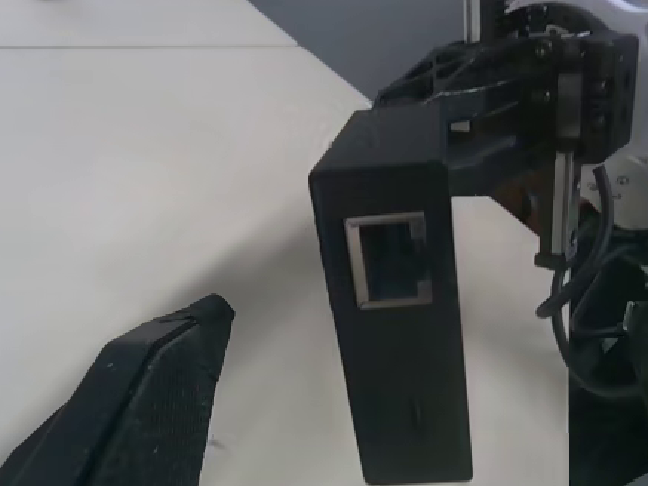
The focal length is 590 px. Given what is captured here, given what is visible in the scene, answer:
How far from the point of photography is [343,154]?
0.096 meters

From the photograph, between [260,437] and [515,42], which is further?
[260,437]

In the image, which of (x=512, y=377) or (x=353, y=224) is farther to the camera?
(x=512, y=377)

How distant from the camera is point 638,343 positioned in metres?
0.091

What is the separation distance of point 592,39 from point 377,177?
0.108m

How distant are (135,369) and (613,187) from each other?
0.927ft

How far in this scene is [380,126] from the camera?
11.2 cm

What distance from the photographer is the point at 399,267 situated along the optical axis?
9.2 cm

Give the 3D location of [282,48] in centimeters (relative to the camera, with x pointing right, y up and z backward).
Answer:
(-3.8, 18.5, -57.0)

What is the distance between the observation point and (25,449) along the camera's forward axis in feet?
0.217

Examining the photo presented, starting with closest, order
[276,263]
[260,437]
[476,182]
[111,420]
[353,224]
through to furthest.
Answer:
[111,420] → [353,224] → [476,182] → [260,437] → [276,263]

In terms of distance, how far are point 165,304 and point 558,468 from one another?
217 millimetres

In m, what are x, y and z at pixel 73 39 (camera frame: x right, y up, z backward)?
(-0.144, 0.118, -0.357)

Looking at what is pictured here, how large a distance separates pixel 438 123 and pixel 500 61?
2.61 inches

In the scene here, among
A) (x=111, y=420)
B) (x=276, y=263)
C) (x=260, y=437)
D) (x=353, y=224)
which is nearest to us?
(x=111, y=420)

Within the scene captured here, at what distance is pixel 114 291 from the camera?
0.763 feet

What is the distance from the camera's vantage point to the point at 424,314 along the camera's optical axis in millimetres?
94

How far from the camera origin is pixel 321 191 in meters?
0.089

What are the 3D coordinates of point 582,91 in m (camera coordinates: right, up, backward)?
(0.072, 0.043, -0.159)

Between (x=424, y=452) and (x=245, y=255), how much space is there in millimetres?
200

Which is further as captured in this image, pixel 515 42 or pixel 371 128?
pixel 515 42

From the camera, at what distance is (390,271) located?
3.65 inches

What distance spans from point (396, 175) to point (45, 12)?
347 millimetres
